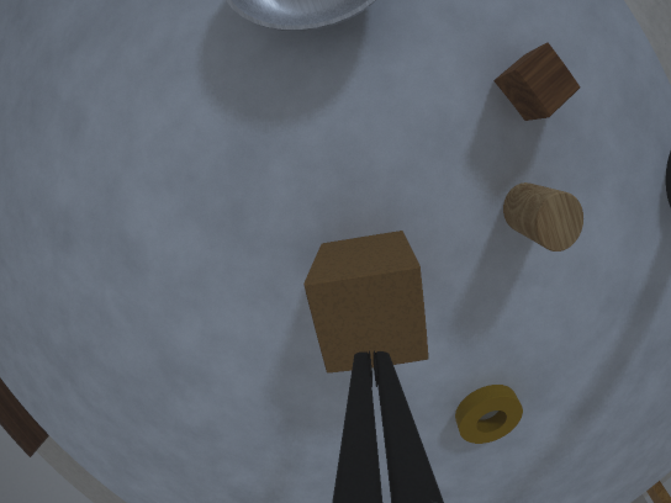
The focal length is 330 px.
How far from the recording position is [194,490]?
0.373m

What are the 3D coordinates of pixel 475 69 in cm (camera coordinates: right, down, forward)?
(9.9, -13.2, 19.7)

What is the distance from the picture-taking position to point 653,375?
26.0cm

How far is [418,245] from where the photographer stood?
0.239 meters

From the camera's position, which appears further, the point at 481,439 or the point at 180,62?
the point at 481,439

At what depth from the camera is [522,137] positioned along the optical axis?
0.208 m

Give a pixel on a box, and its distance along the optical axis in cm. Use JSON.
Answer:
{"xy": [368, 300], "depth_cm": 16.8}

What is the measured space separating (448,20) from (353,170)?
13.6 cm

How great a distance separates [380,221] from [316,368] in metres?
0.141

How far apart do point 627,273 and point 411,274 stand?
0.824 feet

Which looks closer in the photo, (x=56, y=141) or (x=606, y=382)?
(x=56, y=141)

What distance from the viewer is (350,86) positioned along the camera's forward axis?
210mm

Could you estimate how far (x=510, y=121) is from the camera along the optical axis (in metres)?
0.205

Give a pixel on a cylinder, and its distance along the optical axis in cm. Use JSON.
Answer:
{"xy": [544, 215], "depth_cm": 17.2}

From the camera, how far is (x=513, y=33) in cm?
18.4

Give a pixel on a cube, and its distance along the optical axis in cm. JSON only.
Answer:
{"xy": [538, 83], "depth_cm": 16.2}

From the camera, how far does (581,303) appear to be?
0.791 feet

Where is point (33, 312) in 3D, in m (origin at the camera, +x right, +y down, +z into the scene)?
(-0.403, 0.077, 0.302)

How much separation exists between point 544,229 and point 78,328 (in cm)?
46.1

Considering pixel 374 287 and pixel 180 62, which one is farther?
pixel 180 62
